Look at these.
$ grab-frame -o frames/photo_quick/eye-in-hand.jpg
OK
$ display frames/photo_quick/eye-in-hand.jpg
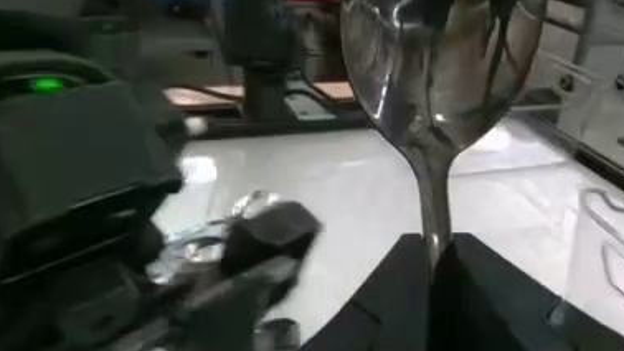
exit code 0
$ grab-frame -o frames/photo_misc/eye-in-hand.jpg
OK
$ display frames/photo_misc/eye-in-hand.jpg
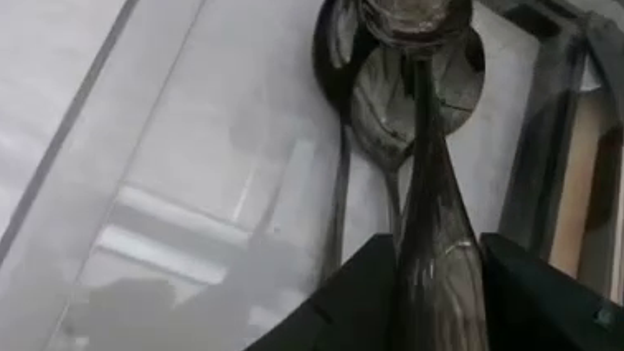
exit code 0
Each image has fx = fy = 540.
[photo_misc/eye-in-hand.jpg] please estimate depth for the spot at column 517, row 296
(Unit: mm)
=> 77
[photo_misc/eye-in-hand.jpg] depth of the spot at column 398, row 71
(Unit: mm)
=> 216
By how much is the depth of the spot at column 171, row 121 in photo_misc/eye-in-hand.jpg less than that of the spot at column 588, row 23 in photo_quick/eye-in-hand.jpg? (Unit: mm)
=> 3138
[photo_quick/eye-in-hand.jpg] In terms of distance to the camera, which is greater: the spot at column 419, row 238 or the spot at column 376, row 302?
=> spot at column 419, row 238
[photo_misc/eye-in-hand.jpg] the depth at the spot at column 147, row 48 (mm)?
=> 217
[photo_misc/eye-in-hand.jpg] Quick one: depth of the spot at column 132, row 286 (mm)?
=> 198
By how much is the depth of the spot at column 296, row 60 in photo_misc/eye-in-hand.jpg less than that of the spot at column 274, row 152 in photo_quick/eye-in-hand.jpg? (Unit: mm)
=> 382
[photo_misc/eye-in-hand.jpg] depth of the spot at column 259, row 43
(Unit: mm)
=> 232
